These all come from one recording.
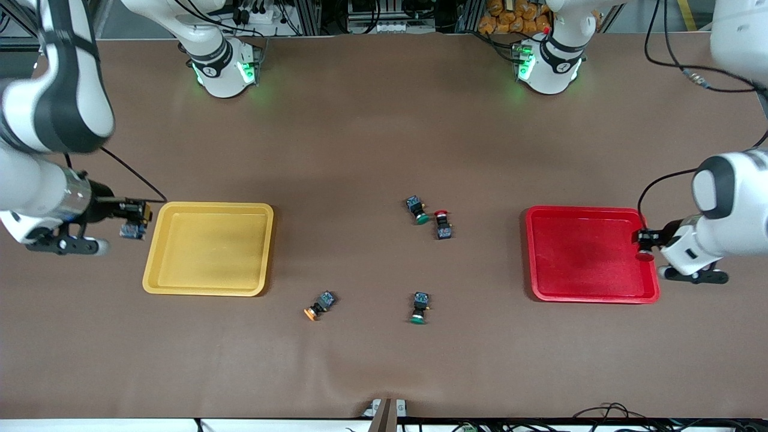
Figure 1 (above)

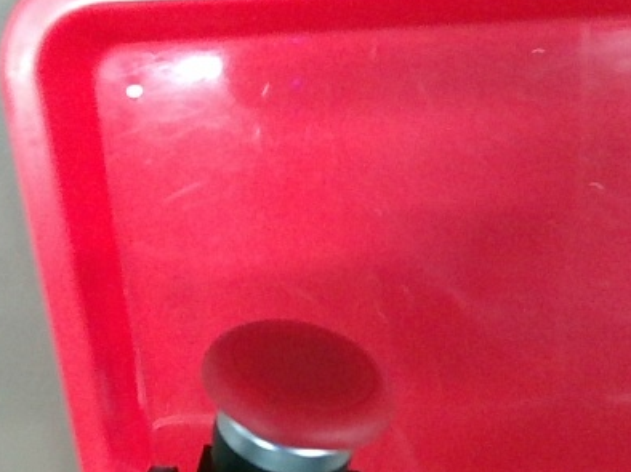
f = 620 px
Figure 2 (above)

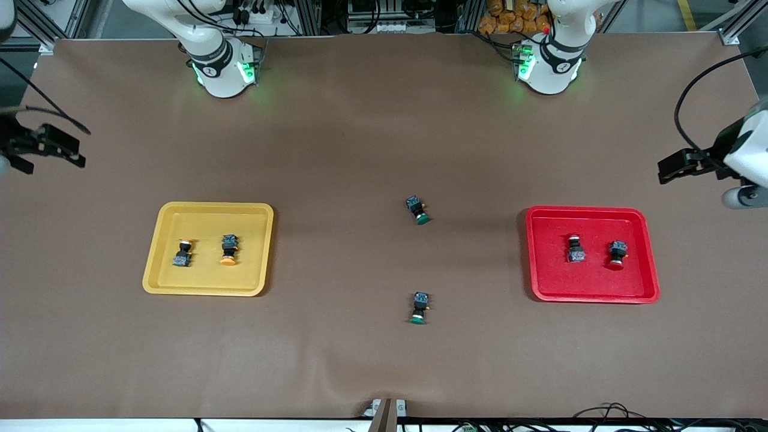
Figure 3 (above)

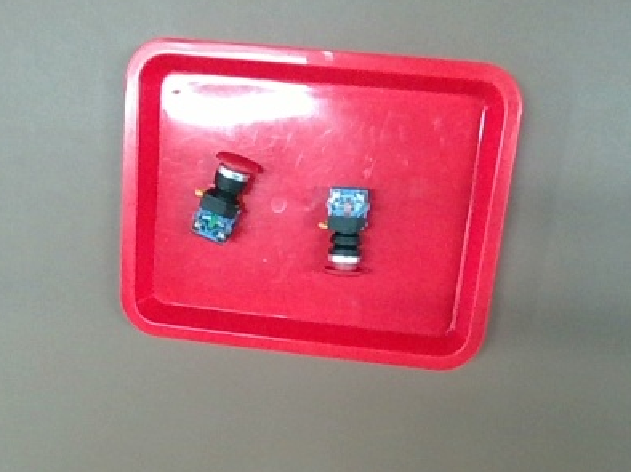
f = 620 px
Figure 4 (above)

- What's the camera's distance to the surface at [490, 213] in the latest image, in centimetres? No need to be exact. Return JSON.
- {"result_cm": 54}
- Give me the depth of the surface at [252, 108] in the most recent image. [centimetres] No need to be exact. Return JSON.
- {"result_cm": 57}
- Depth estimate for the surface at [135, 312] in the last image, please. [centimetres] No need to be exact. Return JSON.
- {"result_cm": 58}
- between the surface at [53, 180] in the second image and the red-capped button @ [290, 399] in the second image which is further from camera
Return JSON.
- {"result": "surface at [53, 180] in the second image"}
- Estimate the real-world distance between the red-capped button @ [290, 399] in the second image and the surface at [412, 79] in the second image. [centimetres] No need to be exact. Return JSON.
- {"result_cm": 16}
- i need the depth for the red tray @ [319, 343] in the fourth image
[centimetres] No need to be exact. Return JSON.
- {"result_cm": 57}
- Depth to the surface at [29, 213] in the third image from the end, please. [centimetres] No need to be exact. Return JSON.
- {"result_cm": 23}
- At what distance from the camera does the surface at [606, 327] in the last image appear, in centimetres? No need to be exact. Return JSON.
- {"result_cm": 57}
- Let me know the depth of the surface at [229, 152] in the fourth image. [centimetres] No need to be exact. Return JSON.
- {"result_cm": 57}
